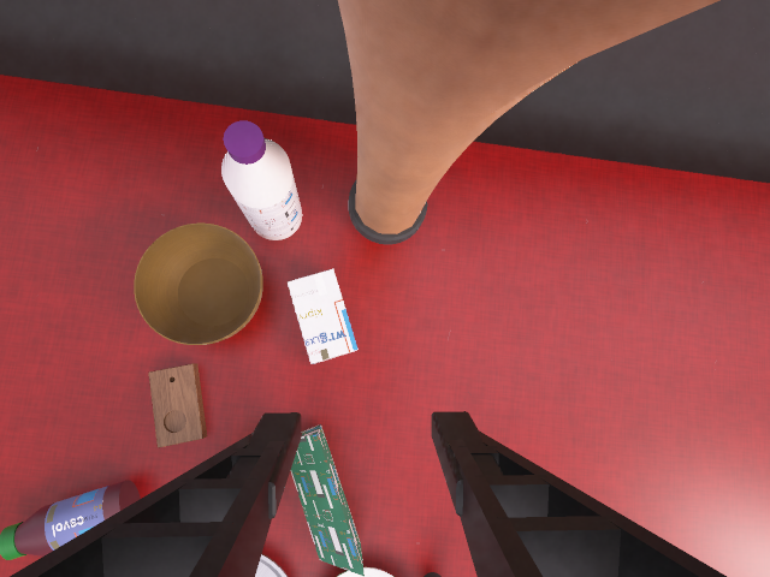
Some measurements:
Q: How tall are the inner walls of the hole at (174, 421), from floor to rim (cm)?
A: 0.6 cm
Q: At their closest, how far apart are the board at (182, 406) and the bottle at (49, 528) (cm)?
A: 3.9 cm
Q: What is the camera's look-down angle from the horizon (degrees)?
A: 79 deg
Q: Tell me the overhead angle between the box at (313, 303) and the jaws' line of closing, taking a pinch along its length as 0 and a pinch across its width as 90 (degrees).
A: 73 deg
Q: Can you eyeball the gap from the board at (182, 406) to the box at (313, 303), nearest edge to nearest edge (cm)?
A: 11.6 cm
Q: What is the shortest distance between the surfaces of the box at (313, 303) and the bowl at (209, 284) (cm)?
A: 2.5 cm
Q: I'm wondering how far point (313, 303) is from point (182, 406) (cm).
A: 16.9 cm
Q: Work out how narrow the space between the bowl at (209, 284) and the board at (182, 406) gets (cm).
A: 2.9 cm
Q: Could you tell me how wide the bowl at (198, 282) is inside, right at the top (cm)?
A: 11.8 cm
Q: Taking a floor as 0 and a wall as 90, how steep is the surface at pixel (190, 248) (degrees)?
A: 61 deg
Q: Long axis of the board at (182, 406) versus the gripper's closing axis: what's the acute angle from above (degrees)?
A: 79 deg
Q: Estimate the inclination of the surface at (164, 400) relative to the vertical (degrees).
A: 90 deg
